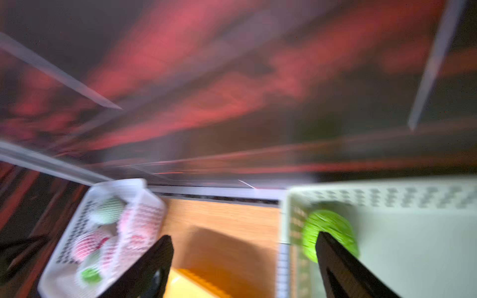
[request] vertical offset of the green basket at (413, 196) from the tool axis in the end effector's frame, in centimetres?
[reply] 3.9 cm down
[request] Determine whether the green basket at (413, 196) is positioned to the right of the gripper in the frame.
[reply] yes
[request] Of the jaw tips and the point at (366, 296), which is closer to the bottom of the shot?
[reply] the point at (366, 296)
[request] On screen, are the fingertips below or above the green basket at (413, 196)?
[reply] below
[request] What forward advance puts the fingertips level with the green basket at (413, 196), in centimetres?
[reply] roughly 8.1 cm
